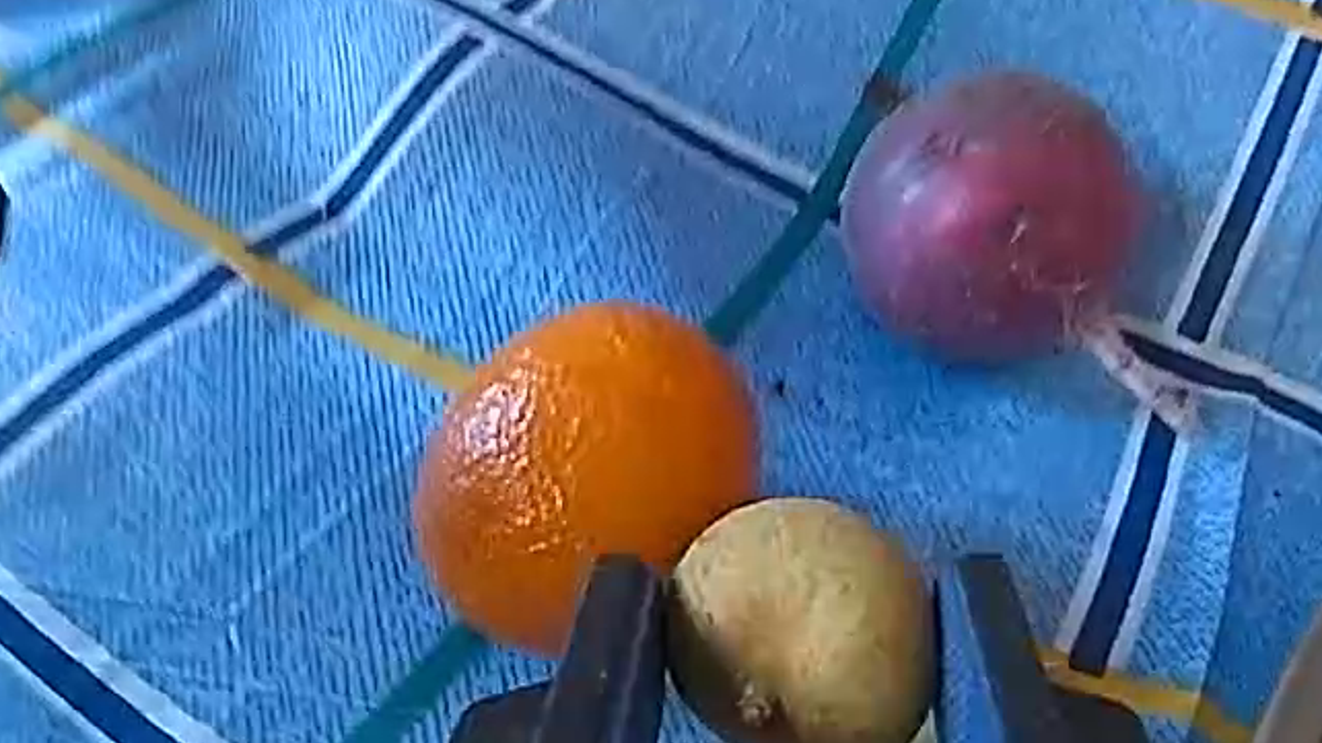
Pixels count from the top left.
the depth move for the purple round fruit seen at (991, 215) to reach the small yellow-brown fruit seen at (806, 637), relative to the camera, is closer
Sliding the purple round fruit seen at (991, 215) over to the small yellow-brown fruit seen at (806, 637) would move it in the image in this vertical direction: down.
For the purple round fruit seen at (991, 215) to be centred across the width of the image, it must move to the left.
